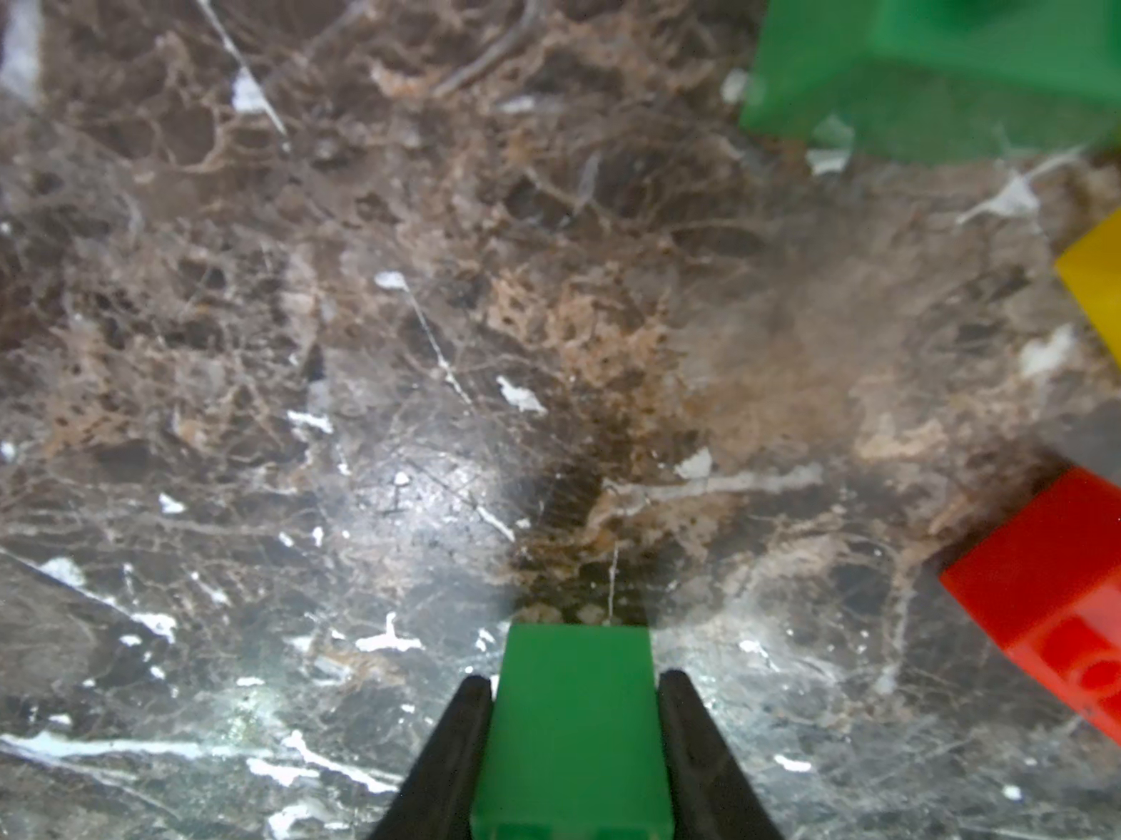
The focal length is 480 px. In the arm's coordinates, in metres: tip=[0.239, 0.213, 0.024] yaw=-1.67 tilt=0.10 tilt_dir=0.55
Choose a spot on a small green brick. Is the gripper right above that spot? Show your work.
Small green brick: at (574, 742)
Spot straight below the gripper: (578, 699)
Error right in the picture: about 0.000 m
Error up in the picture: about 0.003 m
Picture right, in the arm's axes = (cos(yaw), sin(yaw)) = (cos(-1.67), sin(-1.67)) = (-0.099, -0.995)
Picture up, in the arm's axes = (-sin(yaw), cos(yaw)) = (0.995, -0.099)
Move = error right * picture right + error up * picture up = 0.000 * (-0.099, -0.995) + 0.003 * (0.995, -0.099) = (0.003, 0.000) m
Target = tip + move = (0.239, 0.213) + (0.003, 0.000) = (0.242, 0.213) m
Length of the move = sqrt(0.003^2 + 0.000^2) = 0.003 m
Lined up (within 0.02 m)? 0.003 < 0.02, so yes
